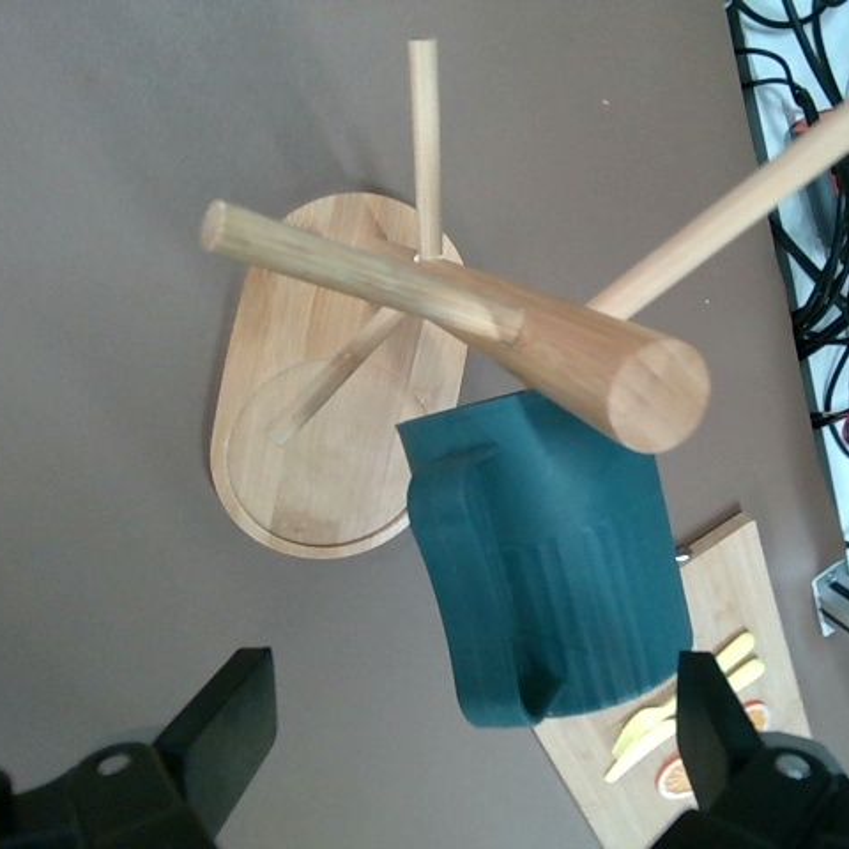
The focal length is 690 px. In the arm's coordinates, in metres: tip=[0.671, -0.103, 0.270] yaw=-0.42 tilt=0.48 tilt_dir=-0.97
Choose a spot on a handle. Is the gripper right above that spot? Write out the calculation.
Handle: pixel (844, 128)
Going straight down, the gripper lands at: (457, 659)
Offset right in the picture ≈ 0.093 m
Offset up in the picture ≈ 0.126 m
Picture right, in the arm's axes = (cos(yaw), sin(yaw)) = (cos(-0.42), sin(-0.42)) = (0.913, -0.408)
Picture up, in the arm's axes = (-sin(yaw), cos(yaw)) = (0.408, 0.913)
Move = offset right · picture right + offset up · picture up = 0.093 · (0.913, -0.408) + 0.126 · (0.408, 0.913) = (0.136, 0.077) m
Target = tip + move = (0.671, -0.103) + (0.136, 0.077) = (0.807, -0.026) m
Length of the move = √(0.136² + 0.077²) = 0.156 m
Lined up (within 0.02 m)? 0.156 ≥ 0.02, so no
